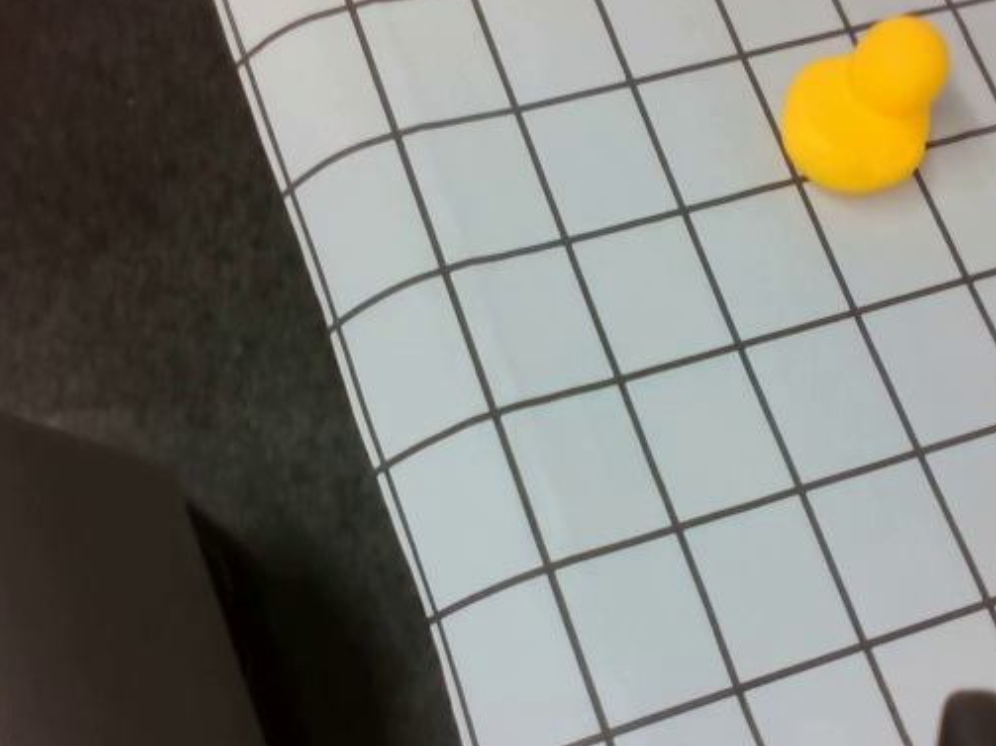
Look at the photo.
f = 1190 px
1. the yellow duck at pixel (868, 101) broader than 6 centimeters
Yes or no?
No
